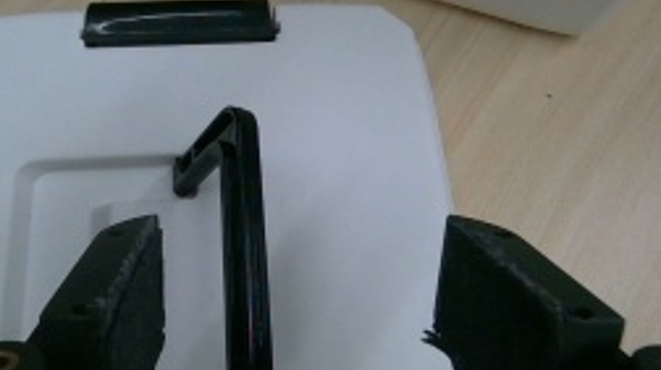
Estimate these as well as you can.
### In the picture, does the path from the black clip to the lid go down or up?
Down.

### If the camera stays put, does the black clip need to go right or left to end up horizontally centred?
Right.

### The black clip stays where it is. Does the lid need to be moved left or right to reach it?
Left.

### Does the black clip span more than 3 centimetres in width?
No.

